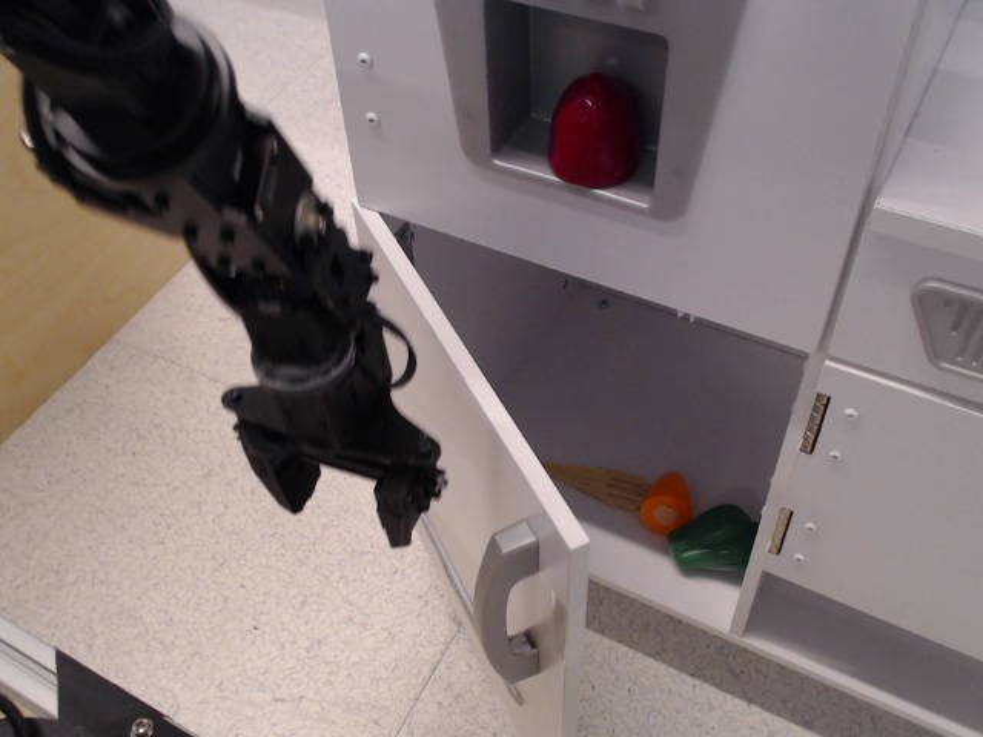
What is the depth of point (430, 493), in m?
0.394
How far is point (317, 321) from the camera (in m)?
0.333
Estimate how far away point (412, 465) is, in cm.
38.8
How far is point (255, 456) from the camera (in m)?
0.409
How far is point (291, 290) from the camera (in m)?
0.331
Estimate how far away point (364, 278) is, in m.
0.355
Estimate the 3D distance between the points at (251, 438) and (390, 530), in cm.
7.4
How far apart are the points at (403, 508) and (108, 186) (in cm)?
19.9
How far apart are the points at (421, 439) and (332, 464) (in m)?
0.050
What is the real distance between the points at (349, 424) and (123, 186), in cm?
16.6
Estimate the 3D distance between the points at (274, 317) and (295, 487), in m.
0.131
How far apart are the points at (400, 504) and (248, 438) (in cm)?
7.5
